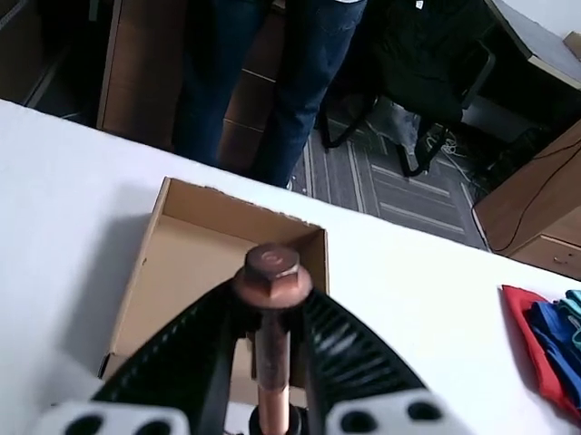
Q: Estimate the true distance between the copper bolt seen at (270, 272) and the spot at (484, 119).
A: 263 cm
Q: How far off is the copper bolt seen at (270, 272) from whoever took this picture?
A: 11 cm
Q: Say whether the spot at (421, 69) is located less than 80 cm from the camera that shot this.
A: no
